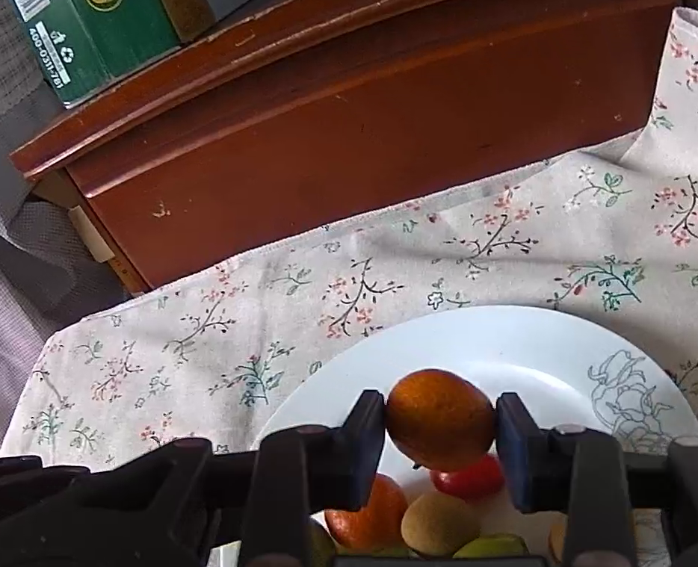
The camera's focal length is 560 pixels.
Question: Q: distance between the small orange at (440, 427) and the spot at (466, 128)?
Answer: Straight line: 239 mm.

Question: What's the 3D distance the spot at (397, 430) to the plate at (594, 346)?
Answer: ~128 mm

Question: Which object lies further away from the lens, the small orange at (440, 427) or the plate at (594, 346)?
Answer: The plate is the more distant one.

